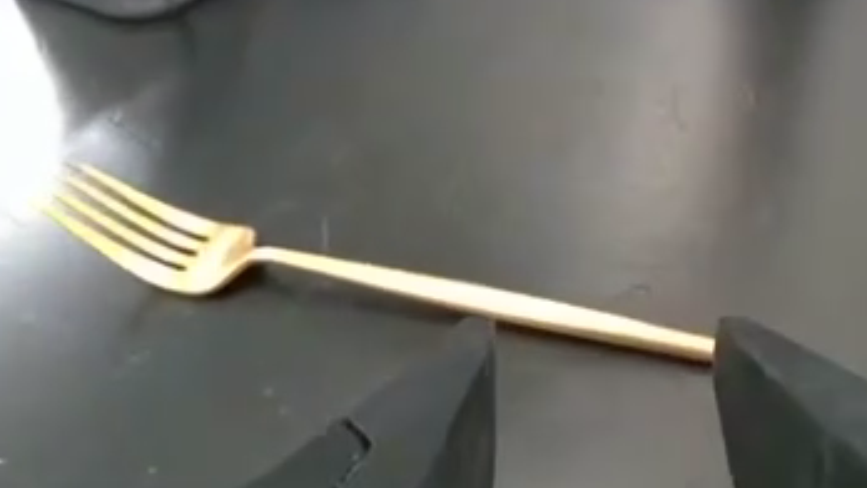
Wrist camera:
Say whether the thin gold fork near <364, 267> is less than 0.3 meters from the pincer tips.
a. No b. Yes
b
